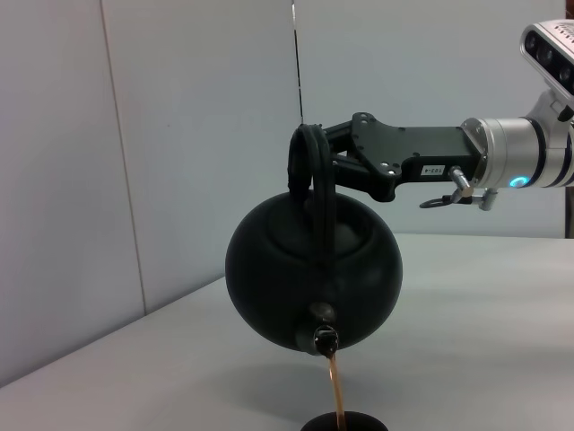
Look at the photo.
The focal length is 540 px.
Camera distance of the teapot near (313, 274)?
The estimated depth of the teapot near (313, 274) from the camera is 31.9cm.
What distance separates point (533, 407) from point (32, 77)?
The straight-line distance between point (533, 407) and point (32, 77) is 49.3cm.
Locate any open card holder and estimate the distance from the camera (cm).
I can't find the open card holder in this picture.
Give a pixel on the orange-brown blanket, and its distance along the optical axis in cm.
I don't see any orange-brown blanket in this image.
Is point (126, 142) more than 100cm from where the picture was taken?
No
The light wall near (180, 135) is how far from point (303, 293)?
Measured point to point, point (303, 293) and the light wall near (180, 135) are 41.5cm apart.
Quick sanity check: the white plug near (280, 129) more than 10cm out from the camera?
I can't spot any white plug.
